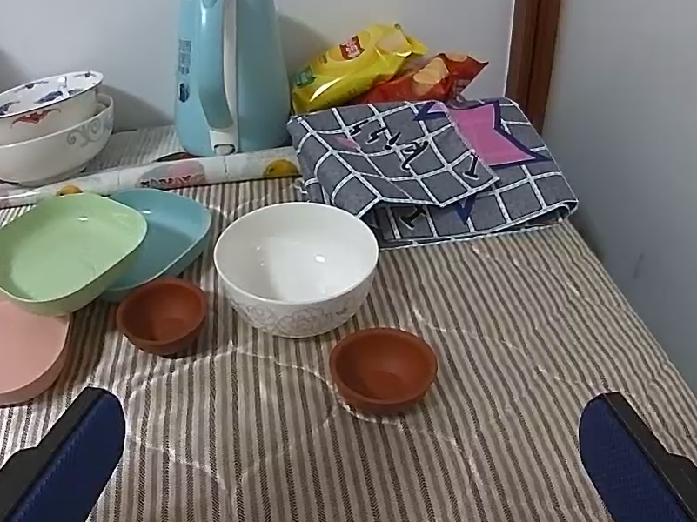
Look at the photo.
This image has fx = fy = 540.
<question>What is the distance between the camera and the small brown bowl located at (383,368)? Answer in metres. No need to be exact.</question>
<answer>0.37 metres.</answer>
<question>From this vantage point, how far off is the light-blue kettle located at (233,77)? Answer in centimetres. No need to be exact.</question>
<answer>56 centimetres.</answer>
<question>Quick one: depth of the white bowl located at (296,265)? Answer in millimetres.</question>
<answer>440 millimetres.</answer>
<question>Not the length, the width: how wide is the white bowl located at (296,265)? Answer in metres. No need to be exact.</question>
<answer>0.12 metres.</answer>
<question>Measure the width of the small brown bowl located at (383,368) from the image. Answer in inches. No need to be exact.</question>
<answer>3 inches.</answer>
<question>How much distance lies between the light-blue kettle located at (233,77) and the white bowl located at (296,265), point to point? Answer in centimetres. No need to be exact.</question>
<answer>25 centimetres.</answer>
